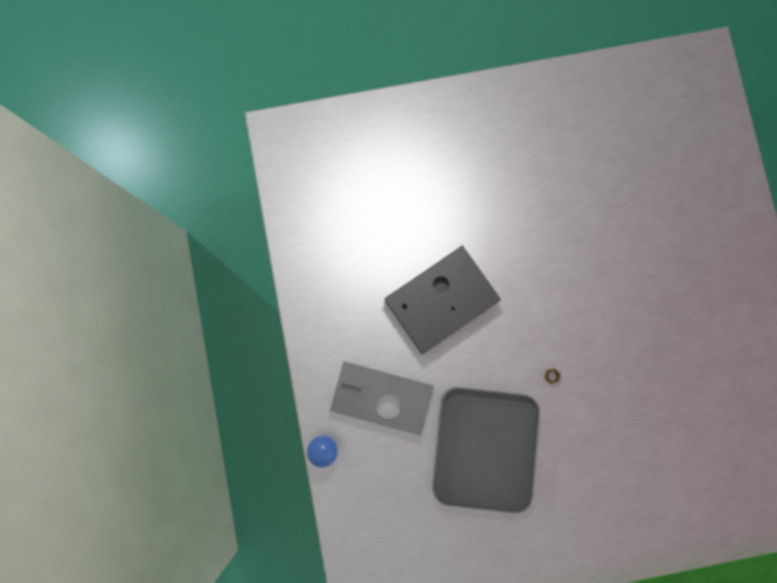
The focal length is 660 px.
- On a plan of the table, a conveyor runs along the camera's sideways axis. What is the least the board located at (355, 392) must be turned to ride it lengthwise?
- 15 degrees
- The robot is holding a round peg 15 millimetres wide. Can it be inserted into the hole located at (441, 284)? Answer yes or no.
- yes
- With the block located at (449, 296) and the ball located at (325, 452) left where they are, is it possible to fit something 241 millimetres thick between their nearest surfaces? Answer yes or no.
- no
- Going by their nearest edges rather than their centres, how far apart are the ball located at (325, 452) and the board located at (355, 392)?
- 33 millimetres
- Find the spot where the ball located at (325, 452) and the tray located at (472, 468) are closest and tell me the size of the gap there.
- 134 millimetres
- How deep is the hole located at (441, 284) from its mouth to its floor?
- 19 millimetres
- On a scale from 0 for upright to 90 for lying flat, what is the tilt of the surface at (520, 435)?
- 90 degrees
